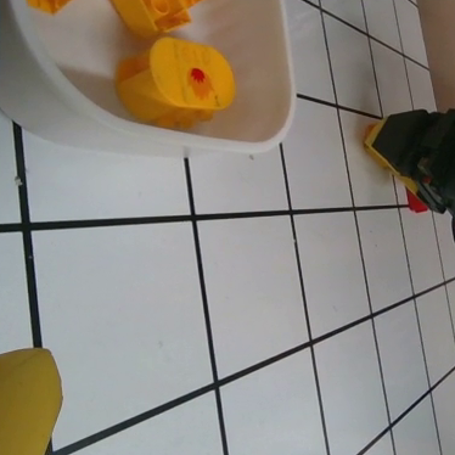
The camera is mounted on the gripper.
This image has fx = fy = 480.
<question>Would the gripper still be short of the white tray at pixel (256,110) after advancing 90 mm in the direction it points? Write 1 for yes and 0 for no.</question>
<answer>1</answer>
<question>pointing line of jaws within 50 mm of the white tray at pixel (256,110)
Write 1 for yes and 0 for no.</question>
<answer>1</answer>
